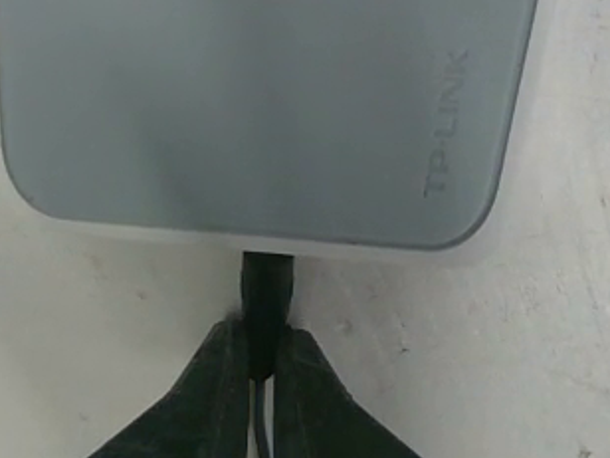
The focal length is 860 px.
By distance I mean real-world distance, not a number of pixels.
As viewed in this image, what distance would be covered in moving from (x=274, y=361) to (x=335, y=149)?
3.1cm

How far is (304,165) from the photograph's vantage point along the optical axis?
0.118 meters

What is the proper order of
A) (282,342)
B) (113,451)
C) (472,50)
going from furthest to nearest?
(282,342)
(472,50)
(113,451)

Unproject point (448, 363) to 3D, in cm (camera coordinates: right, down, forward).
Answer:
(2.5, 2.4, 15.1)

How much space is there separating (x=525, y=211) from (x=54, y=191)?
7.2 centimetres

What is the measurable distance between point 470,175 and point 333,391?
35 mm

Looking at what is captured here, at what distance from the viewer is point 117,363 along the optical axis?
0.153 m

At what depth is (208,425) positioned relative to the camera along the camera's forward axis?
0.096 metres

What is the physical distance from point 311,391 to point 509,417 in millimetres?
62

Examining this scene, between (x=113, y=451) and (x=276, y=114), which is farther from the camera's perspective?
(x=276, y=114)

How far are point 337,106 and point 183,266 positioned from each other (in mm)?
44

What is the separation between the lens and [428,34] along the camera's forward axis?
11.0 cm

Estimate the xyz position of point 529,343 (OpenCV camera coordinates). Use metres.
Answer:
(0.039, 0.020, 0.149)

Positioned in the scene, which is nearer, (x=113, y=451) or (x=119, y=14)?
(x=113, y=451)

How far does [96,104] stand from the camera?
115mm

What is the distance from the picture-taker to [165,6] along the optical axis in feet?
0.359

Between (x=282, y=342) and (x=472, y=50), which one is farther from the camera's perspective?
(x=282, y=342)

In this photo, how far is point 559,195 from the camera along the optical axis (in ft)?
0.447

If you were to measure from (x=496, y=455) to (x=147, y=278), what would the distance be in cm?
7.2

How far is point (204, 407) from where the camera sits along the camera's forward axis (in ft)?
0.333

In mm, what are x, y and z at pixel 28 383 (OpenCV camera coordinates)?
(-51, 28, 155)

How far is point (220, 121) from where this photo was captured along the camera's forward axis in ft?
0.377

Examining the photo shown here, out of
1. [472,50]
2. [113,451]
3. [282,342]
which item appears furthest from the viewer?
[282,342]
